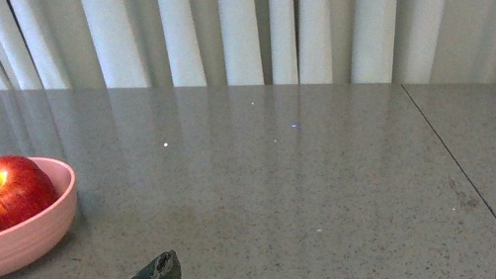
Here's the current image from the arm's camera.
the apple seen at (16,190) horizontal side vs hand = left
L/R offset from the fingertips to the bowl seen at (8,250) = 21.6 centimeters left
forward distance from the gripper tips along the tool axis to the apple seen at (16,190) = 18.9 centimeters
